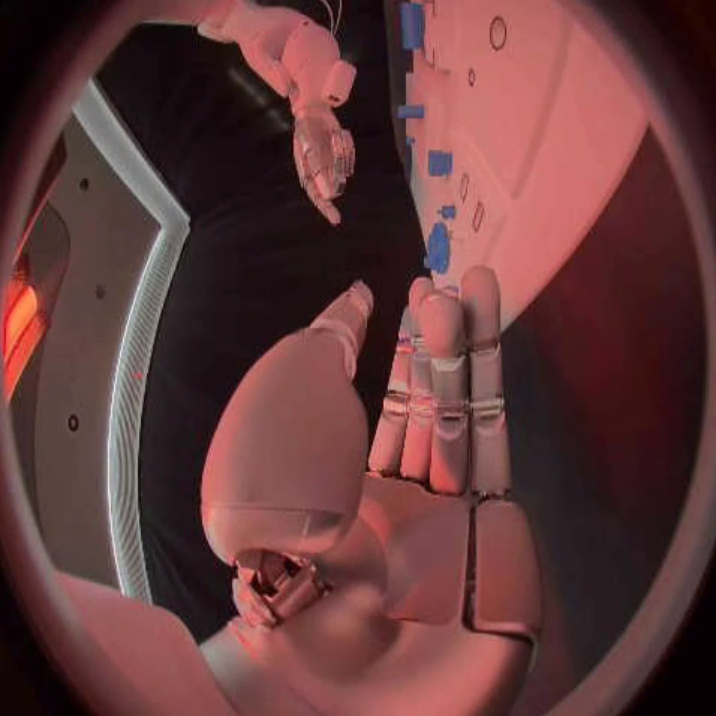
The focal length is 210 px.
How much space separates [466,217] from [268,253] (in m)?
1.071

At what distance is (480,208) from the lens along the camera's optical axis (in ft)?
0.466

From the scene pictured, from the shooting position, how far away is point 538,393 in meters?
0.110

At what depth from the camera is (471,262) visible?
7.31 inches

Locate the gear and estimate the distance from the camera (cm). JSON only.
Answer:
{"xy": [439, 247], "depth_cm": 25.4}

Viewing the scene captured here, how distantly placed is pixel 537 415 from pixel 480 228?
0.450ft

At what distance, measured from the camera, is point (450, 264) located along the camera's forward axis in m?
0.245

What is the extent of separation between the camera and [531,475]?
118mm

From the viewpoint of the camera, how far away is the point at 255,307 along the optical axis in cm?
92.2

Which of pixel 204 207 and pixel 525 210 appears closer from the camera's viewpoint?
pixel 525 210

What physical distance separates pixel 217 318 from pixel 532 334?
4.232ft

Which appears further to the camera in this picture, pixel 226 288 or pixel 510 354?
pixel 226 288

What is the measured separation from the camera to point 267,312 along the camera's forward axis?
2.922ft

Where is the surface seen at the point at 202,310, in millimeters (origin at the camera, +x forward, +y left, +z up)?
(1058, 988, 239)

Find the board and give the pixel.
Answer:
(568,164)

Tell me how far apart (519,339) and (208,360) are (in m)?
1.246

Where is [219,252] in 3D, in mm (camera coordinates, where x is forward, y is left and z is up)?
(1159, 976, 593)

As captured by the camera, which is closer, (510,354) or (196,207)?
(510,354)

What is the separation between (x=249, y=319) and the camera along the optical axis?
0.915 metres
